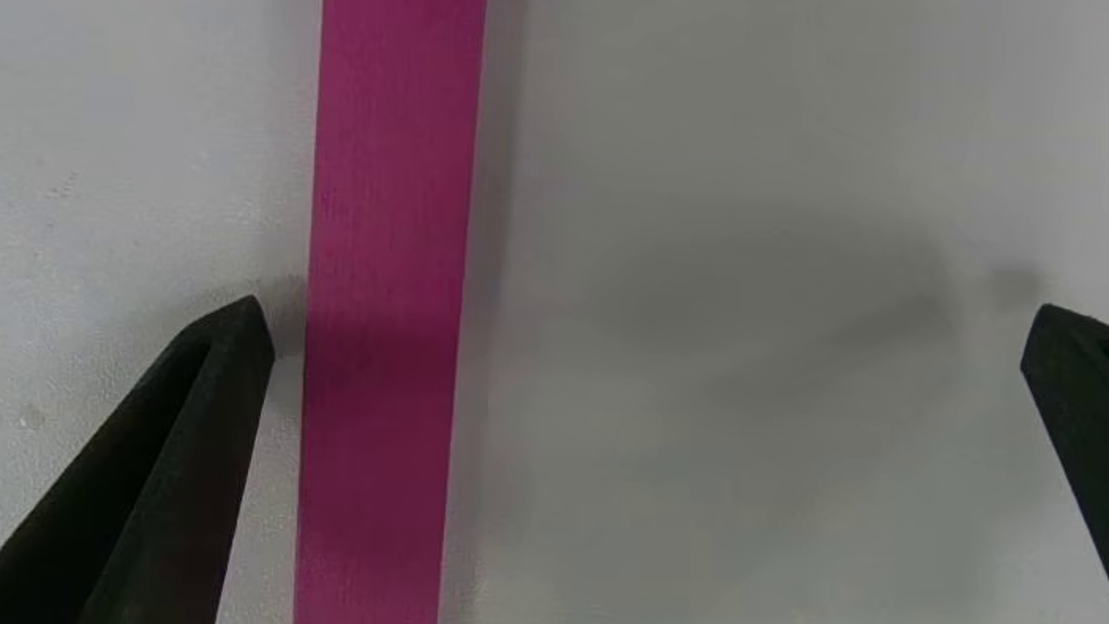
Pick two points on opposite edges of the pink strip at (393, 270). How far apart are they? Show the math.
True span ~ 1.8 cm
Edge pixels: (310, 266), (463, 275)
Apparent span = sqrt((463 - 310)**2 + (275 - 266)**2) = 153 px
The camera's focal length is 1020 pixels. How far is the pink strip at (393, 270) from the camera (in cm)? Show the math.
Distance = focal length * true span / apparent span = 1020 * 1.8 / 153 = 12.0 cm
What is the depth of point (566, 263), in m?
0.126
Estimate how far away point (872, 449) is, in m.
0.134
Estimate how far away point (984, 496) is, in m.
0.136
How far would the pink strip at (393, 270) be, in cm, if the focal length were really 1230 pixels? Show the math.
Distance = focal length * true span / apparent span = 1230 * 1.8 / 153 = 14.5 cm
